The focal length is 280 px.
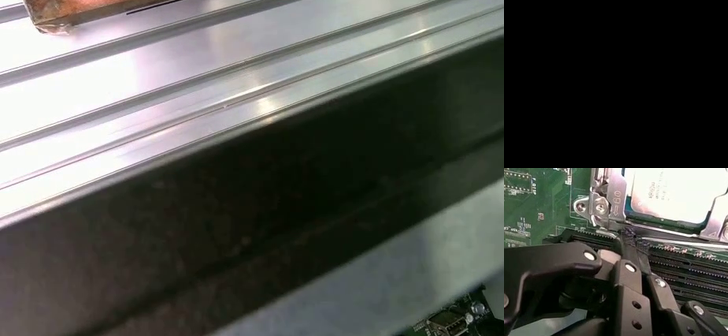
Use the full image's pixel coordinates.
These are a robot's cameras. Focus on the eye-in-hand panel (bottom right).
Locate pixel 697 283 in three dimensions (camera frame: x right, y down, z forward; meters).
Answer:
(0.049, 0.019, 0.166)

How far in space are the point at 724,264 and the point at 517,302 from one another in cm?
12.2

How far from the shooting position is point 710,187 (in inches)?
5.21

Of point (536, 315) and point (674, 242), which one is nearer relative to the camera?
point (536, 315)

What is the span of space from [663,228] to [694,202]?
0.02 metres

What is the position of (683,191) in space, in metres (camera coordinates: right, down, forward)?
(0.032, -0.029, 0.135)

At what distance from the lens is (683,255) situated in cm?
16.0

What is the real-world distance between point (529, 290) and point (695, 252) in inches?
4.00

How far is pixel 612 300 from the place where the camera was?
9.7 cm

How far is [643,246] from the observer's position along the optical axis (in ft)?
0.50

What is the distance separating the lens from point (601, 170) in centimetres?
14.0

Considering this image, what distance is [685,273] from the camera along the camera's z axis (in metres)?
0.16

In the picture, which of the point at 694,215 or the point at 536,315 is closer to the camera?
the point at 536,315

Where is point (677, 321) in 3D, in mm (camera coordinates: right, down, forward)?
(21, 24, 96)

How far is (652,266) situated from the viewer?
6.52 inches

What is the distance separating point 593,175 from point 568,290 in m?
0.07

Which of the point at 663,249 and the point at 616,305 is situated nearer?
the point at 616,305

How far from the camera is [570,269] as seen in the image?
10.0 cm

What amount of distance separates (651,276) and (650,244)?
0.04 m

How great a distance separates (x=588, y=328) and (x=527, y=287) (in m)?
0.02

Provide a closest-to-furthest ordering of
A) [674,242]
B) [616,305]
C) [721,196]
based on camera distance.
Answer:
[616,305] → [721,196] → [674,242]

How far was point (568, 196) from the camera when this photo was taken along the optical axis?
15.7cm

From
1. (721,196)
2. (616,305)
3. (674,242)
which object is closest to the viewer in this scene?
(616,305)
